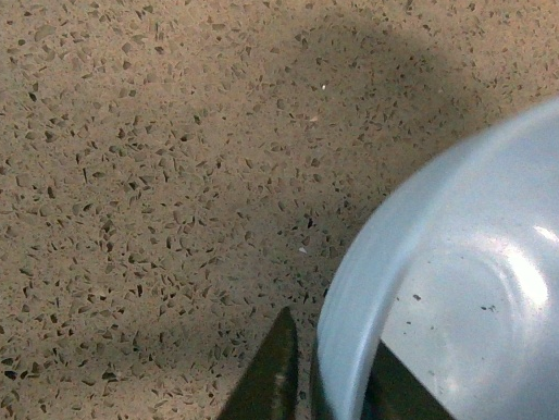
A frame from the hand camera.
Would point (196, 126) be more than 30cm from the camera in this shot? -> No
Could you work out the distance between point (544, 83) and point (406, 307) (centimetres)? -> Roughly 12.2cm in a straight line.
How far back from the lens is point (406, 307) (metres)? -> Depth: 0.131m.
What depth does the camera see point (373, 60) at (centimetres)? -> I'd say 15.6cm.
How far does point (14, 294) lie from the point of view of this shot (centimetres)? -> Estimated at 10.7cm.
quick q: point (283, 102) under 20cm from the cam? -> Yes
